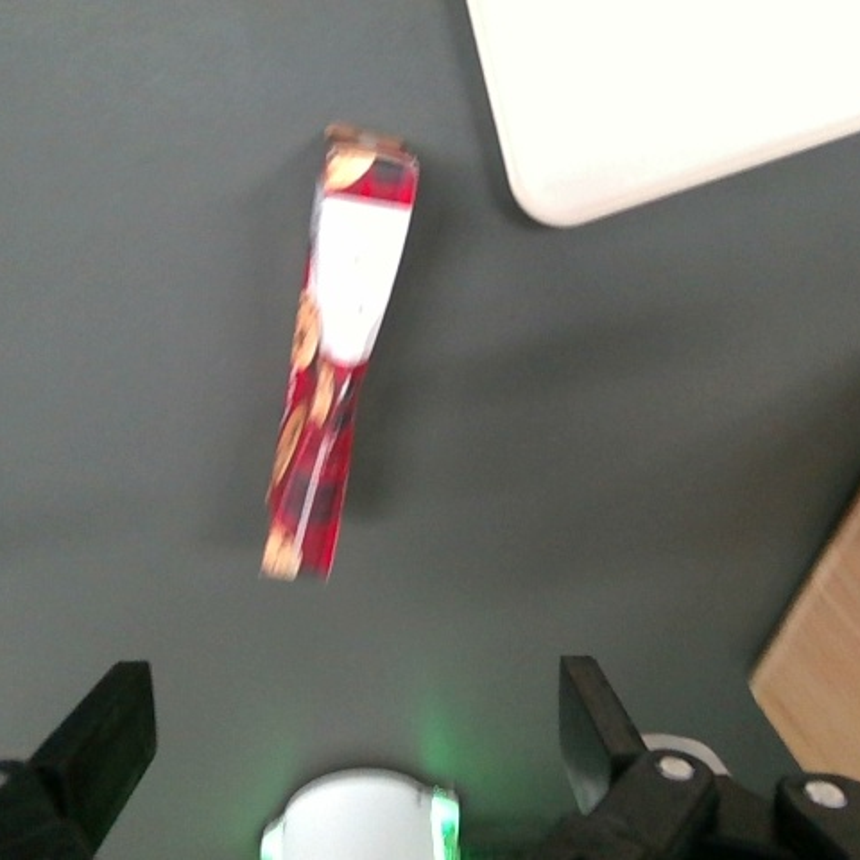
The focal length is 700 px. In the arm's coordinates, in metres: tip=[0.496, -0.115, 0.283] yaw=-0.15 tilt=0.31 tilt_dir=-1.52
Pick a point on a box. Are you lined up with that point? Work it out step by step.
Box: at (334, 343)
Going straight down, the gripper lands at: (348, 365)
Error right in the picture ≈ -0.006 m
Error up in the picture ≈ 0.010 m
Picture right, in the arm's axes = (cos(yaw), sin(yaw)) = (cos(-0.15), sin(-0.15)) = (0.989, -0.149)
Picture up, in the arm's axes = (-sin(yaw), cos(yaw)) = (0.149, 0.989)
Move = error right * picture right + error up * picture up = -0.006 * (0.989, -0.149) + 0.010 * (0.149, 0.989) = (-0.004, 0.011) m
Goal = tip + move = (0.496, -0.115) + (-0.004, 0.011) = (0.492, -0.104) m
Distance to move = sqrt((-0.004)^2 + 0.011^2) = 0.012 m
Lined up (within 0.02 m)? 0.012 < 0.02, so yes
